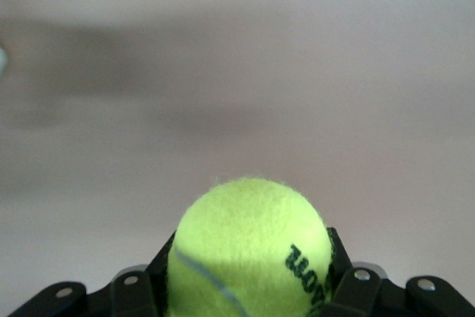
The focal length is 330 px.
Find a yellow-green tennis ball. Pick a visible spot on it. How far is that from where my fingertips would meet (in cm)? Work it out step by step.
Where the fingertips would meet: pixel (255, 240), depth: about 16.4 cm
Yellow-green tennis ball: pixel (251, 251), depth: about 10.9 cm
Ahead = object depth - fingertip depth = 10.9 - 16.4 = -5.5 cm
Right of the fingertips: about 0.2 cm
Down from the fingertips: about -1.6 cm
Distance = sqrt(ahead^2 + right^2 + down^2) = sqrt((-5.5)^2 + 0.2^2 + (-1.6)^2) = 5.7 cm
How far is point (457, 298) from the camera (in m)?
0.098
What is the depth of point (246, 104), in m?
0.395
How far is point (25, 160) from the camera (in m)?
0.419
